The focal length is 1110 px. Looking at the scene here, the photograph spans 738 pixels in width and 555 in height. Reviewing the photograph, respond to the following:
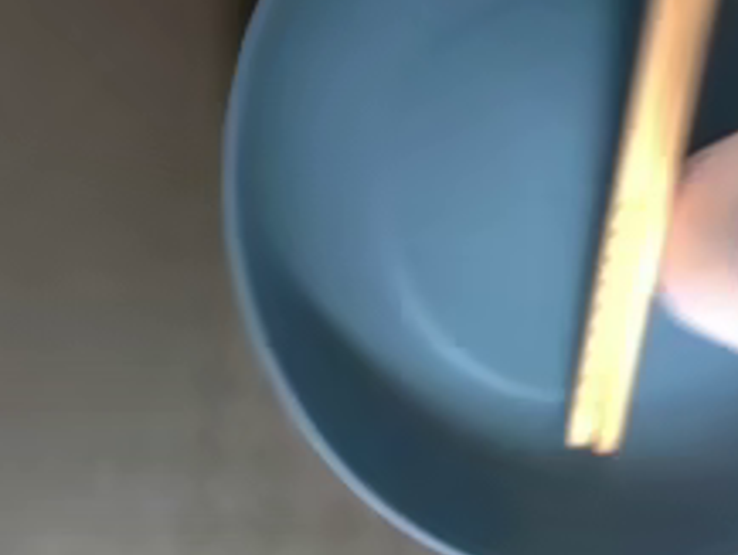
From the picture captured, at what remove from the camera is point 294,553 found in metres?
0.303

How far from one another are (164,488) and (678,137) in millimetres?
159

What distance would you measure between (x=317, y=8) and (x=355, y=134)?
38mm

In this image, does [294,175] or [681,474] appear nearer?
[294,175]

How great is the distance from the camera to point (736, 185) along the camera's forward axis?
24.7 cm

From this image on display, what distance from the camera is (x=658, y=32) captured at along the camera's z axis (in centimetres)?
27.6

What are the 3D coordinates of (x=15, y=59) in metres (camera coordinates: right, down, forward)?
(-0.080, -0.051, 0.287)

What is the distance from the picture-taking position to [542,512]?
0.289 meters

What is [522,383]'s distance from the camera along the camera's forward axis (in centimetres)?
31.0

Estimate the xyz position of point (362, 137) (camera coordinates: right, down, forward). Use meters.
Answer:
(0.000, -0.036, 0.294)

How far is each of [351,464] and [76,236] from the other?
0.294 feet

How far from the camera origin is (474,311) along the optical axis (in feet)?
1.007

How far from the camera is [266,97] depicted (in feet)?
0.850

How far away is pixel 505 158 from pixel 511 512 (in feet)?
0.316

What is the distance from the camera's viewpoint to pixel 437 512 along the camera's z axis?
0.882ft

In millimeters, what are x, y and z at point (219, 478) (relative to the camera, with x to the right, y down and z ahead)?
(-37, 52, 299)

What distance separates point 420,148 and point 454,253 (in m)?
0.030

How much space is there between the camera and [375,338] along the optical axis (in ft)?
0.983

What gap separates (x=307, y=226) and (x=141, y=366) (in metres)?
0.054
